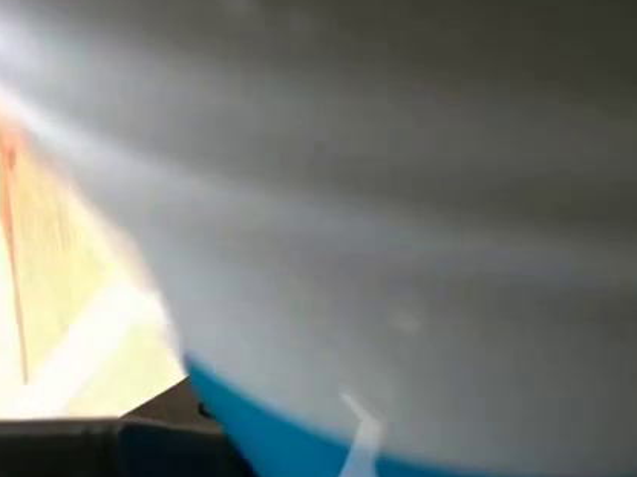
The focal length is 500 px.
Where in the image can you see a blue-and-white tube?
(486, 187)

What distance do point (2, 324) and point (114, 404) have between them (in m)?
0.127

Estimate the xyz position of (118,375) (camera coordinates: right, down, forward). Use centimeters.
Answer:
(-11.3, 7.8, 29.5)

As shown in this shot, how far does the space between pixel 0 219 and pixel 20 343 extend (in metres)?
0.101

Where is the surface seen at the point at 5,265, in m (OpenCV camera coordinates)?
(-0.221, 0.019, 0.374)

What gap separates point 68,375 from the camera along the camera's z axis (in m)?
0.317

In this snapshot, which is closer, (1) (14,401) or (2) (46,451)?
(2) (46,451)

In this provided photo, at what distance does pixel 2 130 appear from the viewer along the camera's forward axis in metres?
0.412

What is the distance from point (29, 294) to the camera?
35.3 cm

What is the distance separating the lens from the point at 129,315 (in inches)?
11.85

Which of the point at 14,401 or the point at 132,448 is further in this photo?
the point at 14,401

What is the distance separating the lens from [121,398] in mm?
290

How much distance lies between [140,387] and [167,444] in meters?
0.264

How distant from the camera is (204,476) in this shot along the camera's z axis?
0.052 meters

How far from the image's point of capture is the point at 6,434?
0.120ft

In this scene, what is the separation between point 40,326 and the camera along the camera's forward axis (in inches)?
13.39

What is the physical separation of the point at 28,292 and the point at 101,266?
0.072 m
